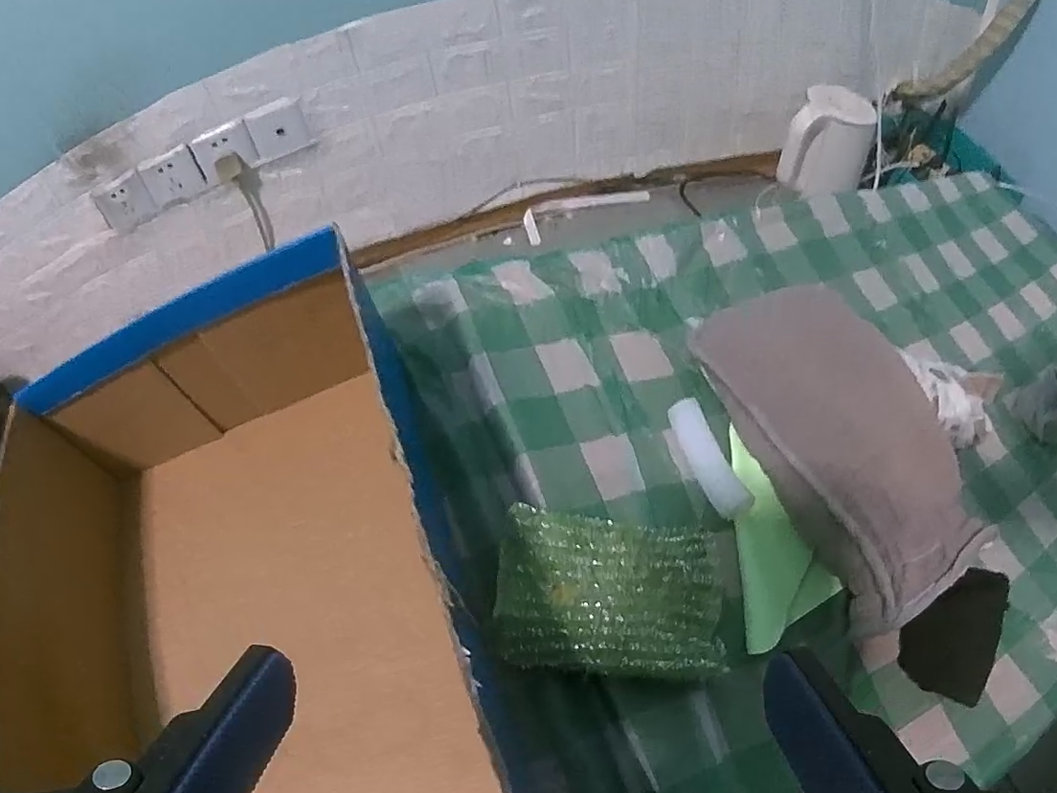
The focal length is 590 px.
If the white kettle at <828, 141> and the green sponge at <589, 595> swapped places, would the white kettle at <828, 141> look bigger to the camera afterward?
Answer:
Yes
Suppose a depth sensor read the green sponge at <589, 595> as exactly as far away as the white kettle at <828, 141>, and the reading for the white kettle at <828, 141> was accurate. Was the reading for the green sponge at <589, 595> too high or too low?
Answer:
Too high
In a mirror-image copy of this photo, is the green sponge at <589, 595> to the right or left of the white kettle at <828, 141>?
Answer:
Right
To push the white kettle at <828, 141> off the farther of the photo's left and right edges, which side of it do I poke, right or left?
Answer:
Right
